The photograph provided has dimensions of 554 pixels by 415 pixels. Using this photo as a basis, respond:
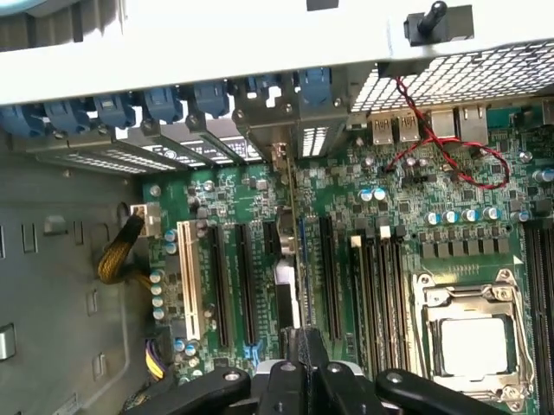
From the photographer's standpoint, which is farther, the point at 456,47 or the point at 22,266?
the point at 22,266

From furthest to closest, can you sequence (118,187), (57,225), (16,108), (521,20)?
(118,187)
(57,225)
(16,108)
(521,20)

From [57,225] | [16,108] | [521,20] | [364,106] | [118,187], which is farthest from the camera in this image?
[118,187]

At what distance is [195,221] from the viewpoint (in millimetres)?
251

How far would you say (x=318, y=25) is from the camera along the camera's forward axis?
0.100 meters

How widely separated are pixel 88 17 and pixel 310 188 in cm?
23.3

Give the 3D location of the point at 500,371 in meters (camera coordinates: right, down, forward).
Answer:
(0.158, 0.113, 0.237)

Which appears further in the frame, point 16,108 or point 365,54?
point 16,108

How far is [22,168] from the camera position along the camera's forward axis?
0.517 ft

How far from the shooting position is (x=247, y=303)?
0.827 feet

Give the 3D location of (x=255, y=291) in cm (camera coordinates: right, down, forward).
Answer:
(-1.5, 6.0, 25.5)

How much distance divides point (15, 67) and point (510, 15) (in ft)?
0.493

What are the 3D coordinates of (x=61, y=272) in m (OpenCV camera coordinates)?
(-0.114, 0.032, 0.179)

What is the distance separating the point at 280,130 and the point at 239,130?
2.0 cm

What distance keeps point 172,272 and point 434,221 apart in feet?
0.638

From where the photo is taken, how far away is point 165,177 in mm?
258

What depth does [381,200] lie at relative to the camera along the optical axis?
24.7 centimetres

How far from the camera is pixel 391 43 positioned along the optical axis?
10.0 centimetres

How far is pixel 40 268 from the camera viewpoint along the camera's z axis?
0.164 metres

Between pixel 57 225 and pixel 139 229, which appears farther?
pixel 139 229

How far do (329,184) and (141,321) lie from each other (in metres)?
0.173

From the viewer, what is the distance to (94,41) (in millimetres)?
105

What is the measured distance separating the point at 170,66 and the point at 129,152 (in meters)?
0.083
